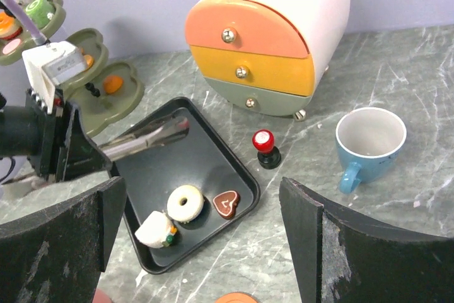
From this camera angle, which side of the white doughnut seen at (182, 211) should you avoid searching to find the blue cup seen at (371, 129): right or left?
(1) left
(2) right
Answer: 1
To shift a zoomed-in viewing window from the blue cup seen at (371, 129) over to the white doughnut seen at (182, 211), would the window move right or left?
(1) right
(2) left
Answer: 2
